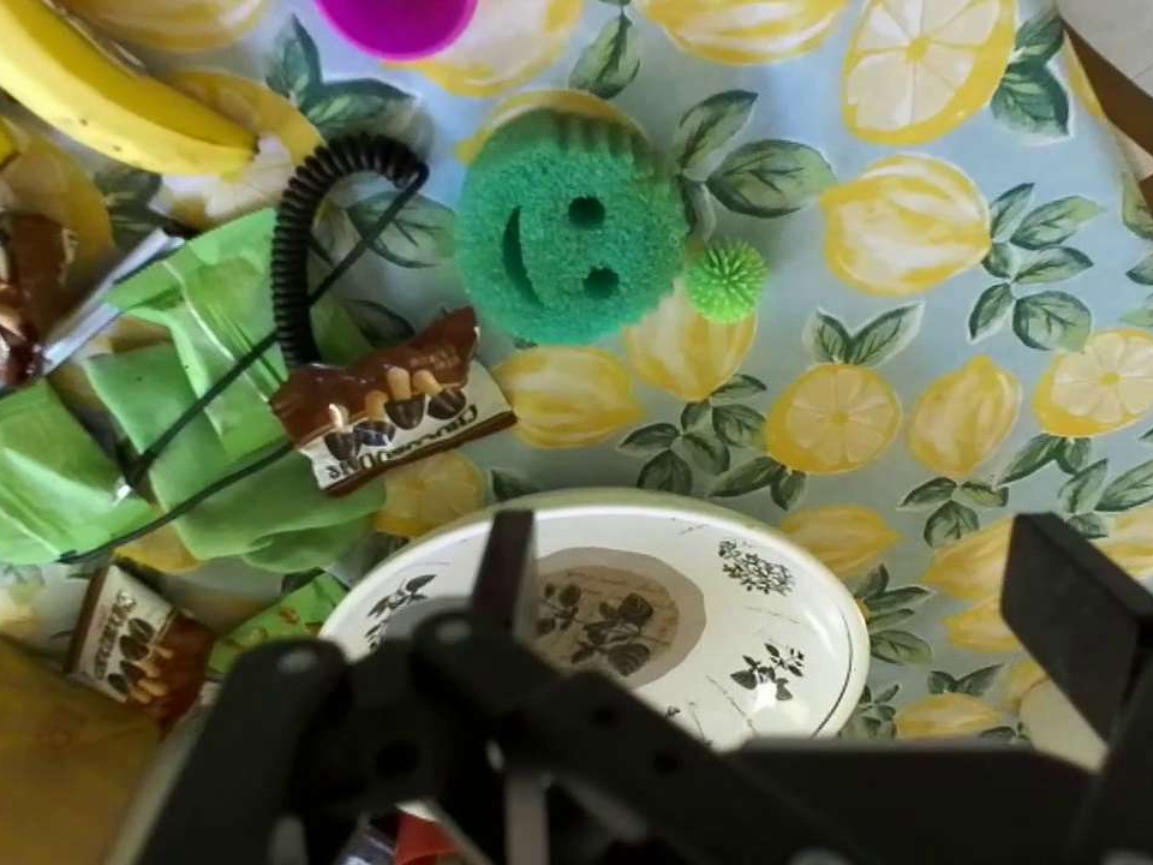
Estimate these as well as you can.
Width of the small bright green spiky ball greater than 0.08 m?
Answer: No
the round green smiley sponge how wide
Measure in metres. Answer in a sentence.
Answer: It measures about 0.097 m.
